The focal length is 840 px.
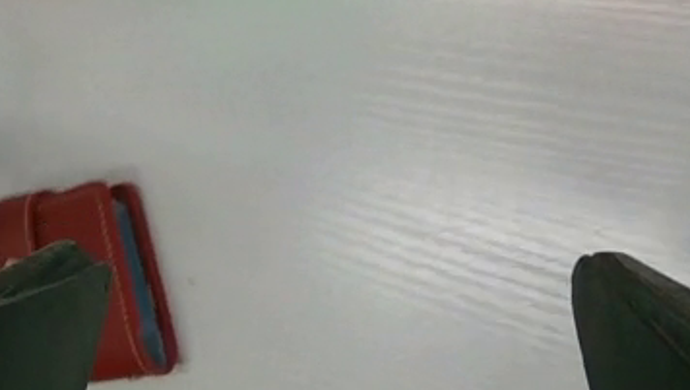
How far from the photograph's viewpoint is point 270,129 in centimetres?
28.8

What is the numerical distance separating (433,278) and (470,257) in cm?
1.5

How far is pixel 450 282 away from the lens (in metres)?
0.262

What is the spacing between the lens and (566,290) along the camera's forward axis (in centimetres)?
24.4

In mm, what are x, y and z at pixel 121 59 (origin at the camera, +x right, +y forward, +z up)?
(-85, 317, 52)

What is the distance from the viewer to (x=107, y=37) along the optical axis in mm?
320

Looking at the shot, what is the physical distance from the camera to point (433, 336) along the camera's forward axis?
0.268 m

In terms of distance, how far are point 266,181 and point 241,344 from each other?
6.2cm

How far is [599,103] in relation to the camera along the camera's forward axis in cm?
23.1

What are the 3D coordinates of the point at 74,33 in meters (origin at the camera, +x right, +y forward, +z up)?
(-0.107, 0.328, 0.064)

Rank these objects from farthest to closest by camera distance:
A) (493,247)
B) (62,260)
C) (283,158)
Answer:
(283,158) → (493,247) → (62,260)

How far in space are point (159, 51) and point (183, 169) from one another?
4.4cm

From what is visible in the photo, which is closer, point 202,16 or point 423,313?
point 423,313

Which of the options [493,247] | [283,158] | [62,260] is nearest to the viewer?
[62,260]

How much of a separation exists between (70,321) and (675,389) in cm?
8.9

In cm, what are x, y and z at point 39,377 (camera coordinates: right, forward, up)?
(-4.3, 11.9, -2.6)

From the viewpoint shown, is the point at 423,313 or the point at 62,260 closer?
the point at 62,260

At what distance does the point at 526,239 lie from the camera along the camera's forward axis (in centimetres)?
24.8

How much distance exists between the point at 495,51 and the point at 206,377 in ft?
0.539

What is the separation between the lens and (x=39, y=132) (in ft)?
1.135

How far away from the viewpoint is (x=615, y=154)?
0.231 metres

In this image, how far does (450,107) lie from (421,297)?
0.201ft
